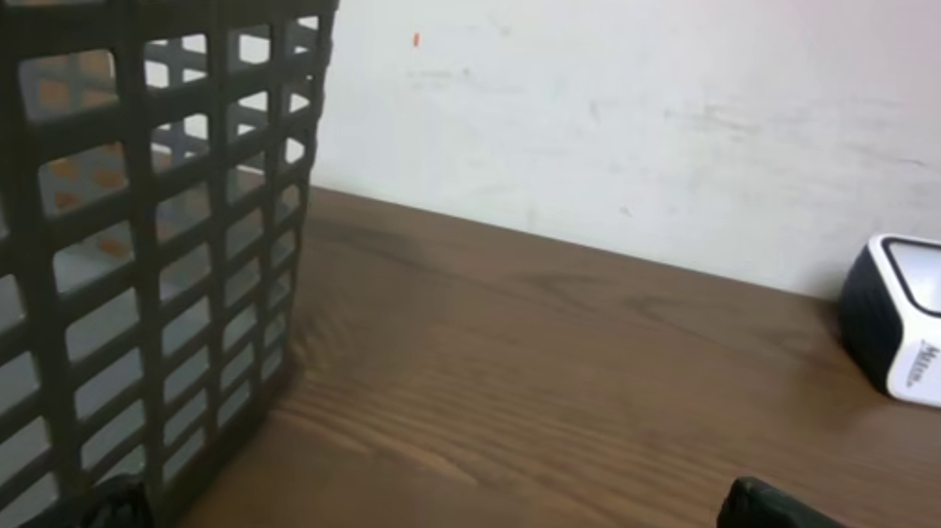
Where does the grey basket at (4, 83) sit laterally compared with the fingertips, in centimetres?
8.6 centimetres to the left

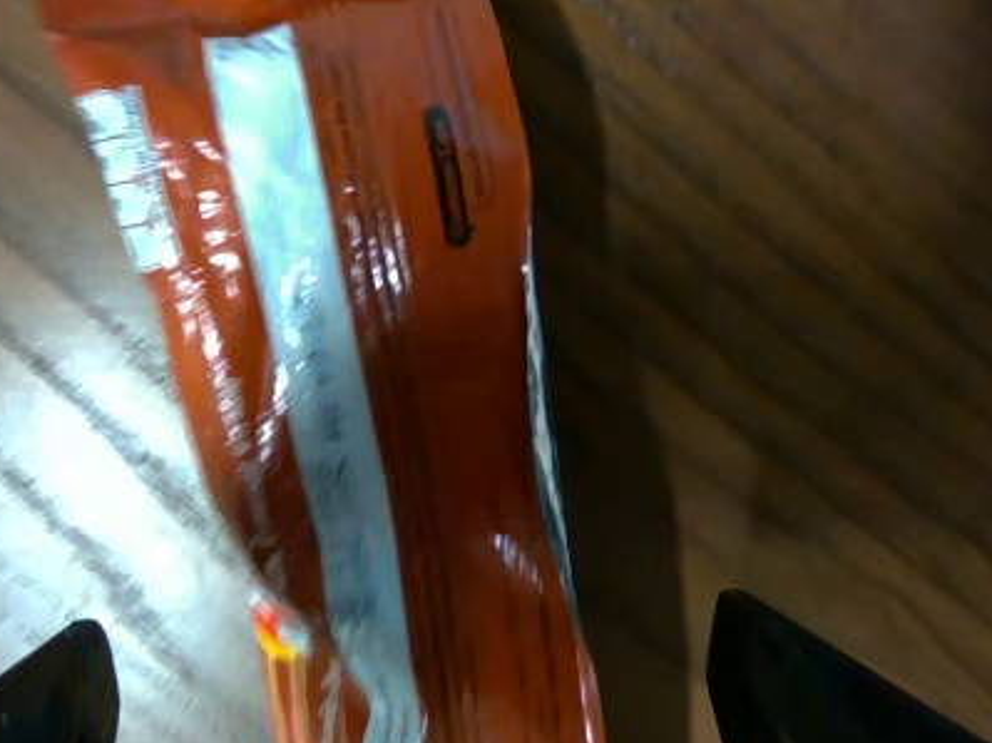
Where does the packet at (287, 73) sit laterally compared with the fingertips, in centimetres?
1.1 centimetres to the left

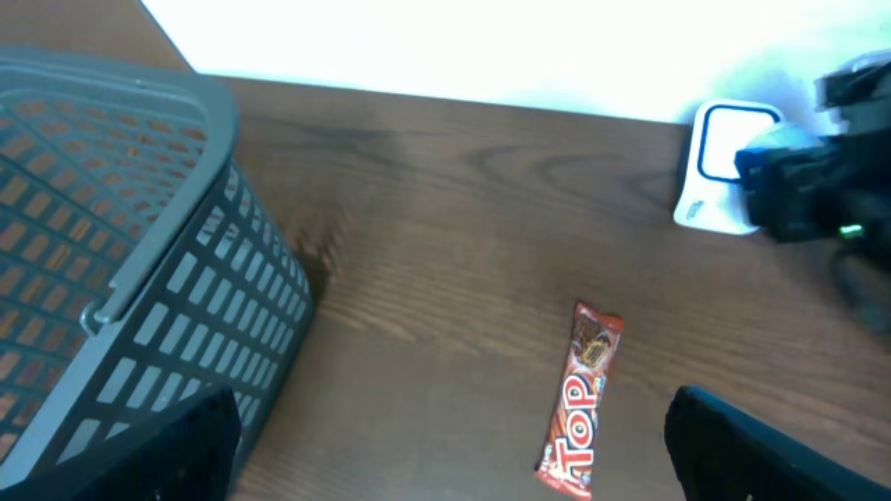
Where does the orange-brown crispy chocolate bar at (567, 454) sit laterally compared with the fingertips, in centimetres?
11.1 centimetres to the right

